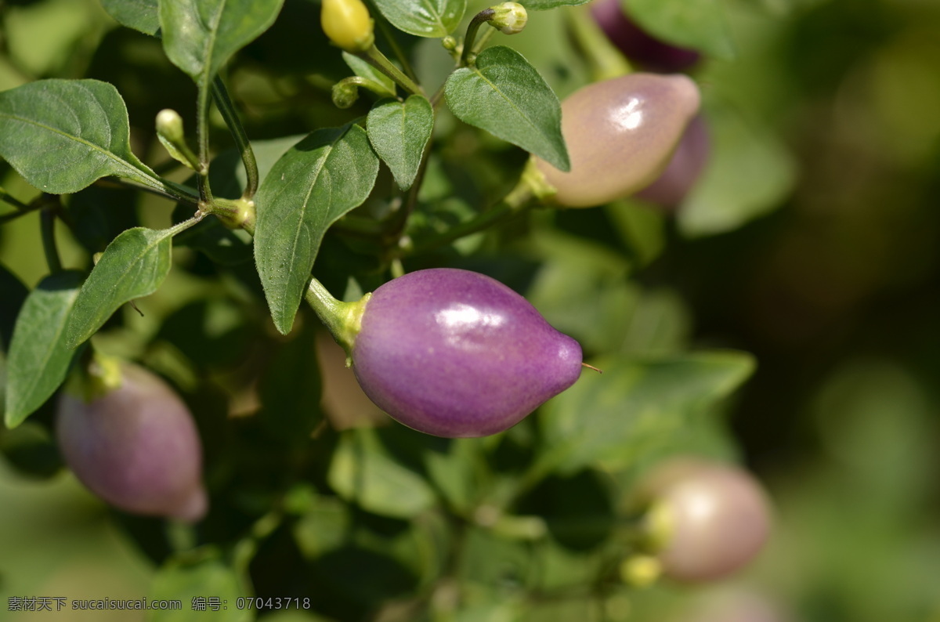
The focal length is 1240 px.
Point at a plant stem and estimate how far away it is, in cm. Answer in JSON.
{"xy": [203, 142], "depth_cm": 12.2}
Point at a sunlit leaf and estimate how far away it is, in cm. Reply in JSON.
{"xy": [307, 210], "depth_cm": 12.3}
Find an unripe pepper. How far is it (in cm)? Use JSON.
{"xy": [460, 354], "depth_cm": 12.1}
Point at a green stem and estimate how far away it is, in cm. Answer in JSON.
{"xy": [481, 219], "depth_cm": 14.2}
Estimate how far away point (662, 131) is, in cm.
14.0
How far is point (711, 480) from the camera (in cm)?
20.4
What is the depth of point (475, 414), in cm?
12.3
